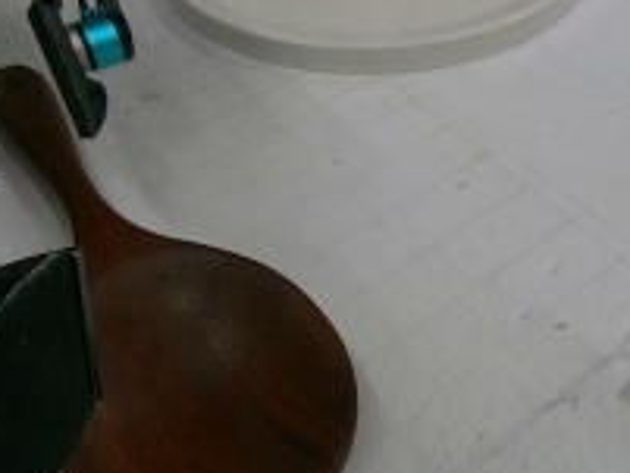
[request] I'd like the distance from the camera to the point at (271, 336). (Unit: millimetres) Roughly is fine. Don't use digits.
[reply] one hundred seventy-eight millimetres
[request] How far away from the viewer does the point at (289, 48) sit (millimetres)? Roughly is fine. Don't use digits.
[reply] two hundred seventy millimetres
[request] Report the depth value at the point at (186, 42). (Unit: millimetres) Roughly is fine. Don't use digits.
[reply] two hundred ninety-three millimetres
